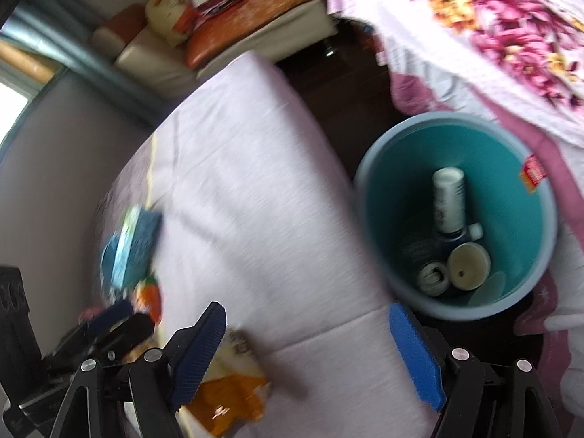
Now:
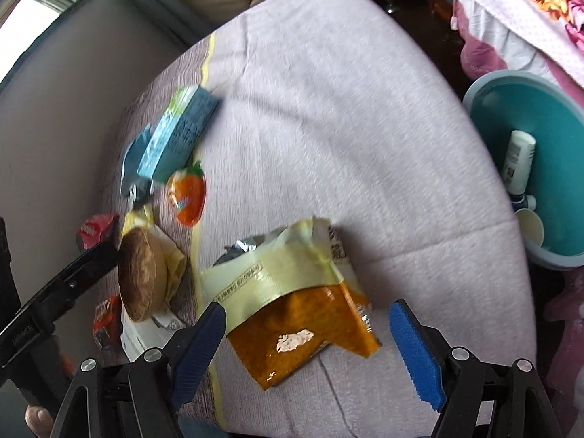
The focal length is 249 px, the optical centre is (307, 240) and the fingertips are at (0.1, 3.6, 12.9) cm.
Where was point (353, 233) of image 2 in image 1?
[250, 335]
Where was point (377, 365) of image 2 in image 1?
[283, 424]
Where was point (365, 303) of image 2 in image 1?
[262, 383]
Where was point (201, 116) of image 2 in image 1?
[149, 232]
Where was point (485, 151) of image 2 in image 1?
[352, 246]
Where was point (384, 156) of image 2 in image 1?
[267, 269]
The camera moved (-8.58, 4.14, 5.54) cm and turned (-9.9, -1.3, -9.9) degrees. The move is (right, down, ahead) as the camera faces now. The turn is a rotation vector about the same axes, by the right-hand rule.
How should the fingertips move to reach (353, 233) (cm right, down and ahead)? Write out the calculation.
Same point in image 1: (250, 335)
Lens distortion: small
Without the rotation = (250, 335) rotated by (9.9, 1.3, 9.9) degrees = (247, 278)
Disparity in x = 247 - 353 = -106 px
Pixels from centre = 247 - 307 = -60 px
Depth = (focal length * move right - pixels from centre * move ahead) / disparity = (249 * (-8.58) - (-60) * 5.54) / (-106) = (-2136.42 - (-332.4)) / (-106) = -1804.02 / (-106) = 17.0 cm
Right of the camera = (x - centre x) * depth / focal length = (353 - 307) * 17.0 / 249 = 3.1 cm
Down from the camera = (y - centre y) * depth / focal length = (233 - 240) * 17.0 / 249 = -0.5 cm
Offset = (right, down, depth) - fingertips = (3.1, -0.5, 17.0) - (0.1, 3.6, 12.9) = (3.0, -4.1, 4.1) cm
Is that point where the fingertips would close? no
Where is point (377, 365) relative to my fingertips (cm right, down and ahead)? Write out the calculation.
Same point in image 1: (283, 424)
Lens distortion: too large to triangulate
Estimated depth ~ 14.3 cm
Right of the camera ~ 4.5 cm
Down from the camera ~ 8.1 cm
Offset = (right, down, depth) - fingertips = (4.5, 8.1, 14.3) - (0.1, 3.6, 12.9) = (4.4, 4.5, 1.4) cm
Is that point where the fingertips would close? no
